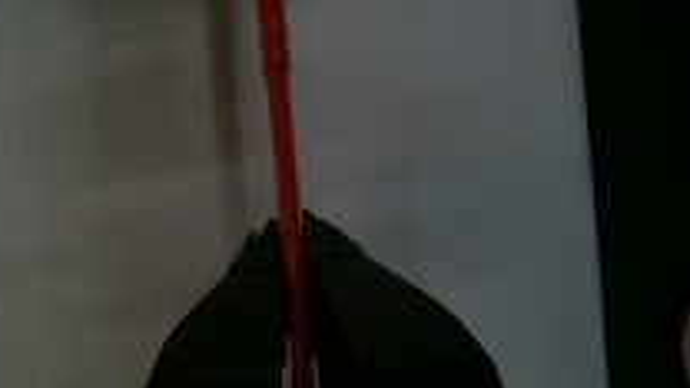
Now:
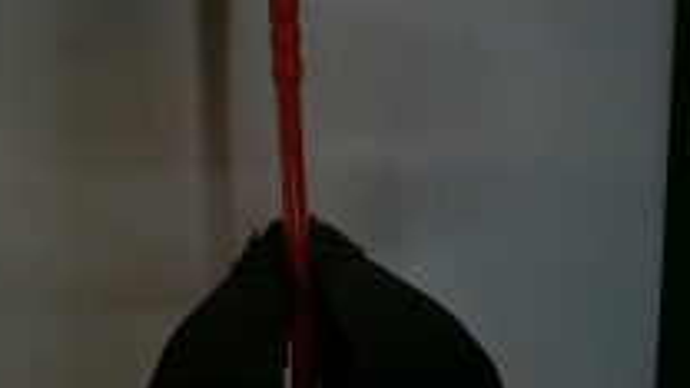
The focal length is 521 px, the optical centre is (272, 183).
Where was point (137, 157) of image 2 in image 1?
[78, 202]
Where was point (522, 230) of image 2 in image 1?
[451, 216]
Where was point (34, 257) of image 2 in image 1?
out of view
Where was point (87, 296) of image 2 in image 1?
[44, 341]
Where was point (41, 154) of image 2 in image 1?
out of view
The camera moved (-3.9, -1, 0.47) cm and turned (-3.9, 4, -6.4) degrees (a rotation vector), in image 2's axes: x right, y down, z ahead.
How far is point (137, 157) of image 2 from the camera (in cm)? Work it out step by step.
Match in image 1: (78, 202)
Lens distortion: small
Without the rotation = (78, 202) rotated by (3.9, -4, 6.4) degrees = (36, 142)
Shift in x = 36 - 137 = -101 px
Pixels from centre = 36 - 272 = -236 px
Depth = (focal length * move right - pixels from centre * move ahead) / shift = (521 * (-3.9) - (-236) * 0.47) / (-101) = (-2031.9 - (-110.92)) / (-101) = -1920.98 / (-101) = 19.0 cm
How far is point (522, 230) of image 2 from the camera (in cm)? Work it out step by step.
Match in image 1: (451, 216)
Lens distortion: small, but non-square pixels can throw off triangulation
Estimated depth ≈ 18.3 cm
